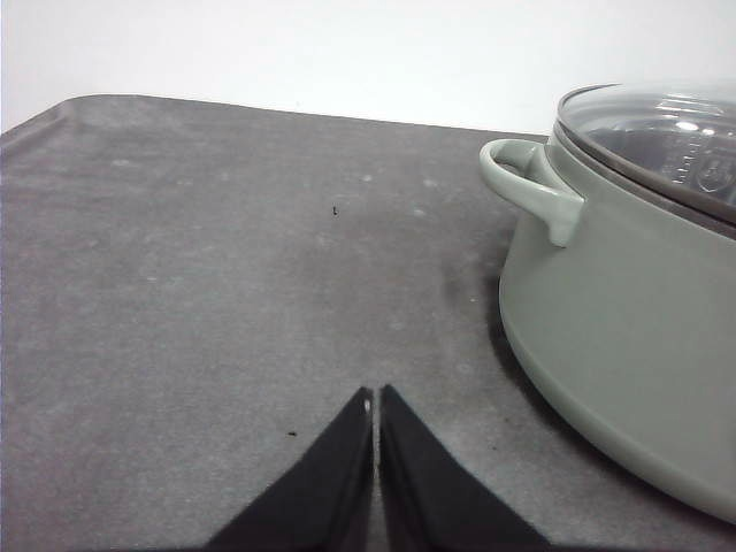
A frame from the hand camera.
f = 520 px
In this picture, how far from the camera is point column 499, row 248?
a) 45 cm
b) 76 cm
c) 26 cm
d) 131 cm
Answer:
a
Please tell me the depth of point column 434, row 453 as seen from the camera.
a) 9 cm
b) 13 cm
c) 5 cm
d) 7 cm
Answer:
a
I'd like the distance from the camera to point column 530, row 123.
a) 73 cm
b) 34 cm
Answer:
a
From where this photo was taken, how far away is point column 35, row 306?
a) 16 cm
b) 32 cm
c) 22 cm
Answer:
b
Find the distance between point column 206, row 513 and the camera.
a) 33 cm
b) 10 cm
c) 22 cm
d) 15 cm
Answer:
c
